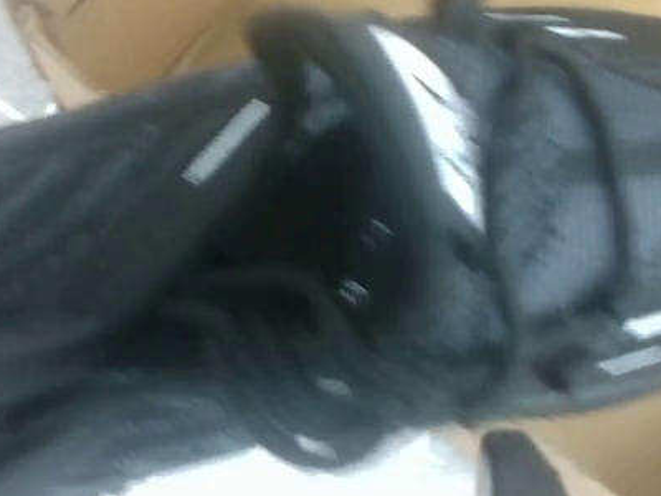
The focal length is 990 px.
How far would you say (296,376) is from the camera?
0.15 meters

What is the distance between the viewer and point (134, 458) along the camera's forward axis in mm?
166

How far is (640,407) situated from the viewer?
1.249 feet

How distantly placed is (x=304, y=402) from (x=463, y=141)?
5.0 centimetres

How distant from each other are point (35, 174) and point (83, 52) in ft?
0.53

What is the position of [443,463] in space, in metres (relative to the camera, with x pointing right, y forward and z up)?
(0.043, 0.375, -0.082)

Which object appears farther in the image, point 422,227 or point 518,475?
point 422,227

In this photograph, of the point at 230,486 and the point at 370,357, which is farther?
the point at 230,486

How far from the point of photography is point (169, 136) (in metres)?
0.16

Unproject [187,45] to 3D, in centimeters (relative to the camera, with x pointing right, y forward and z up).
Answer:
(-5.6, 39.7, 7.9)

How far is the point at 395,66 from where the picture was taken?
0.513ft

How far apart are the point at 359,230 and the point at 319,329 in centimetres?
1.9

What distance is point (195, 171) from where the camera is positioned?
6.47 inches

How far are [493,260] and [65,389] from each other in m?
0.07

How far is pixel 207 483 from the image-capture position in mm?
367

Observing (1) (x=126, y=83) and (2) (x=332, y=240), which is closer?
(2) (x=332, y=240)

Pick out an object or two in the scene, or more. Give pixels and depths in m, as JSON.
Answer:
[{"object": "shoe", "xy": [286, 238], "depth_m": 0.169}]

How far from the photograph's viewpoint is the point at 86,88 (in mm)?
265
